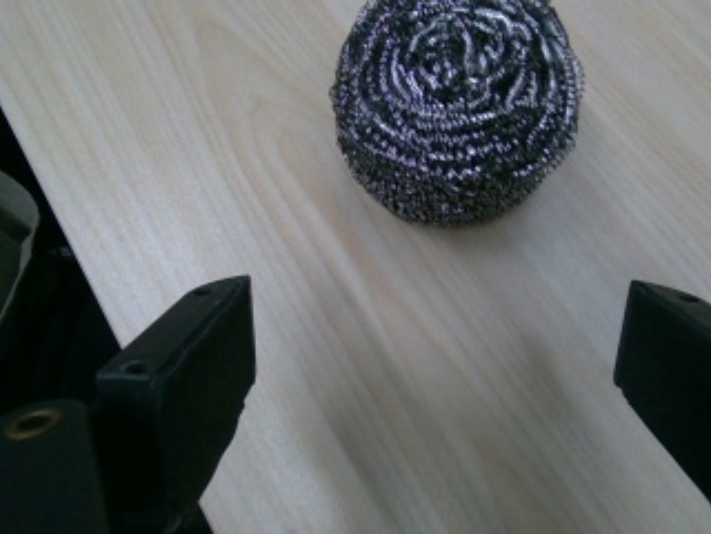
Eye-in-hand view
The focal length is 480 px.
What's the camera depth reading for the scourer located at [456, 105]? roughly 10.2 cm
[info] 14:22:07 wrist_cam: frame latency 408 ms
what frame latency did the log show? the log showed a frame latency of 408 ms.
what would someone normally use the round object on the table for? it's normally used for scrubbing dirty pots and pans.
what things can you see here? a metal scourer, a wooden table, black gripper jaws
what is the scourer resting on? the scourer is on a light wood-grain table.
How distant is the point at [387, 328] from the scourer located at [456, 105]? roughly 6.0 cm
